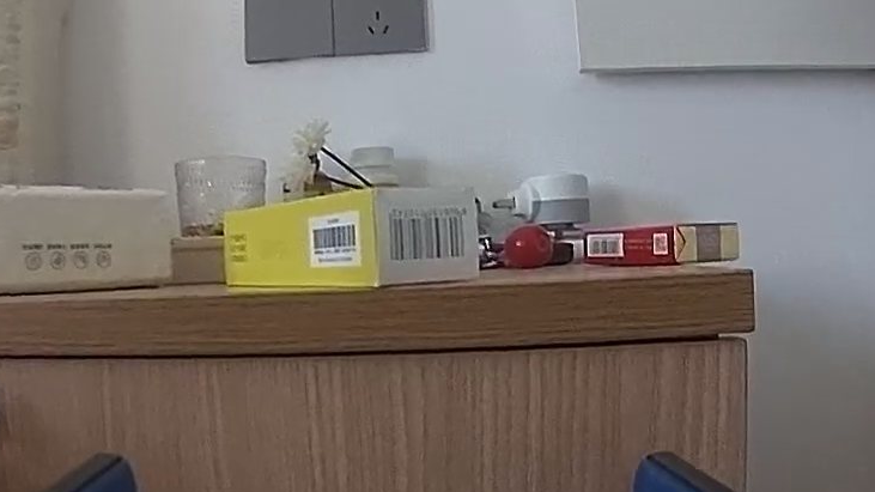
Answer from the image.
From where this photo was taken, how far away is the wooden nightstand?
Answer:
around 37.0 cm
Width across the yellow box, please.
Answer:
around 4.2 cm
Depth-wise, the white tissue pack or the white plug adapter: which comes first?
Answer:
the white tissue pack
